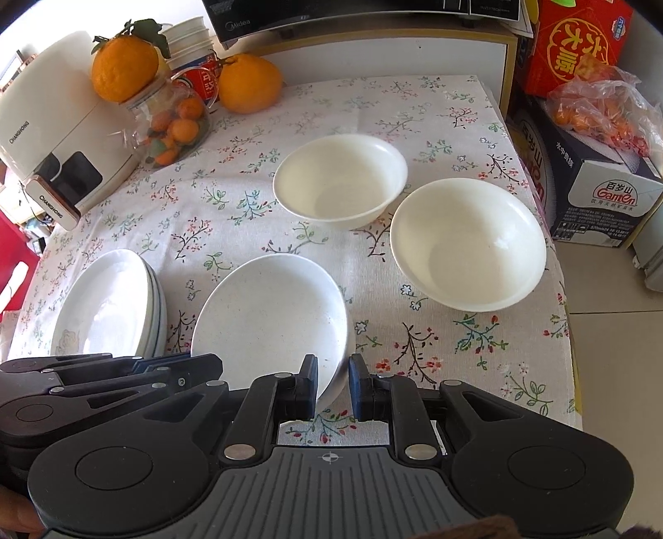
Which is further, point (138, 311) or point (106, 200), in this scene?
point (106, 200)

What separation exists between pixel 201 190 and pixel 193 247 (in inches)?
3.37

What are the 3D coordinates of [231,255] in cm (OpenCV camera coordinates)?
(-9.8, -3.1, 29.2)

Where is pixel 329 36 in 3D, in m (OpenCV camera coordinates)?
(-0.004, -0.402, 0.376)

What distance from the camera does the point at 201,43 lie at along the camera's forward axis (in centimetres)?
34.7

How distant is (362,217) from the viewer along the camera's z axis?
0.23 metres

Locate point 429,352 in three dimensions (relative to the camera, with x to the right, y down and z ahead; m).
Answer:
(0.071, 0.047, 0.214)

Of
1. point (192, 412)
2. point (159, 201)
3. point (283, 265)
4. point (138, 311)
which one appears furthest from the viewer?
point (159, 201)

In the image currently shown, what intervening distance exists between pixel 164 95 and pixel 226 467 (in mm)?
470

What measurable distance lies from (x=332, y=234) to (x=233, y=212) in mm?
121

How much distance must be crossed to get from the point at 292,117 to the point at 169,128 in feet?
0.61

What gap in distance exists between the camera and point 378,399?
0.09m

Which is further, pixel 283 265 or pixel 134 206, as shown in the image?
pixel 134 206

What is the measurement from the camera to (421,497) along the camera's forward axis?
4.3 centimetres

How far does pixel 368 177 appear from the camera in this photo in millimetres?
295

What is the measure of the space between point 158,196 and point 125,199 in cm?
8.2

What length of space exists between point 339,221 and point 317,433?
157 mm

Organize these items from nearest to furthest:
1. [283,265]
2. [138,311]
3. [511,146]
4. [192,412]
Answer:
[192,412]
[283,265]
[138,311]
[511,146]

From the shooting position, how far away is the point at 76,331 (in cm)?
25.9

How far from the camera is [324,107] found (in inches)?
15.31

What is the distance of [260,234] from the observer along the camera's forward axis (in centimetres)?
29.3

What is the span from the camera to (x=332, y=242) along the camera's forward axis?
273mm
